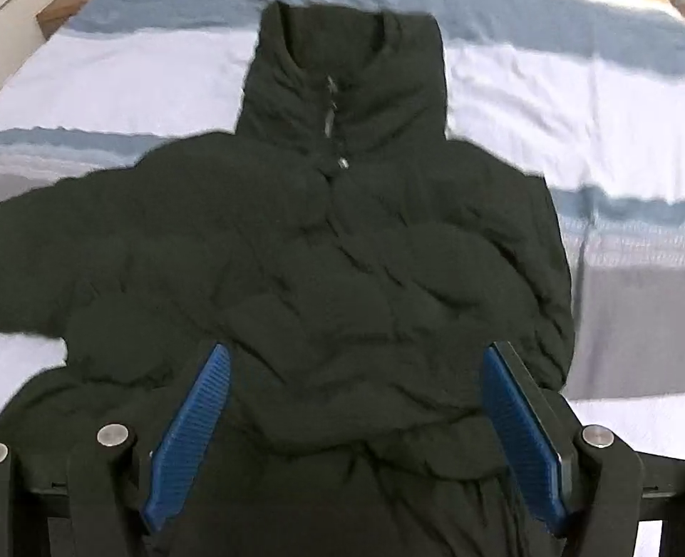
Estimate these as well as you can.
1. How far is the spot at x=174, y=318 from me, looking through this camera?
Around 387 mm.
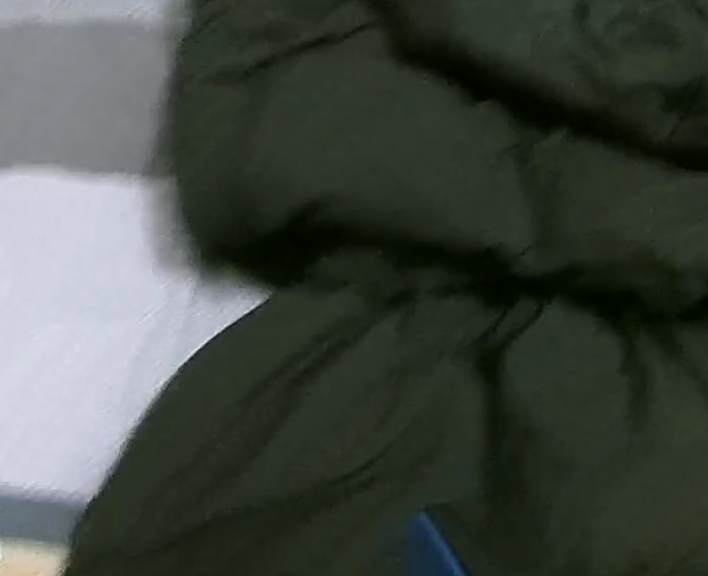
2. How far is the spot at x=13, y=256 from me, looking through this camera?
Around 287 mm.
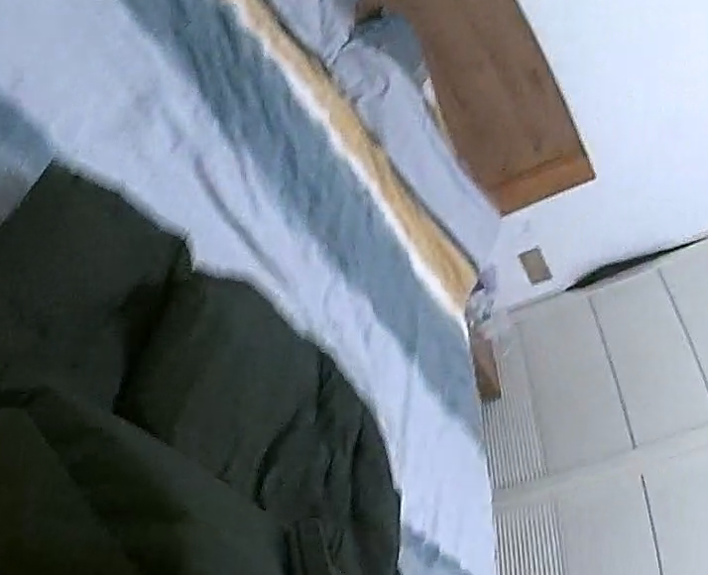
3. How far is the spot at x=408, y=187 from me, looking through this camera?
Around 1475 mm.
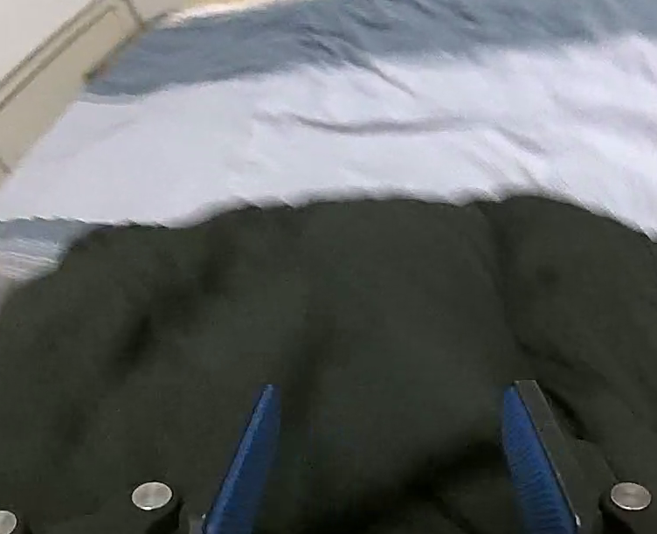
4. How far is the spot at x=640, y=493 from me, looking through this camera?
Around 70 mm.
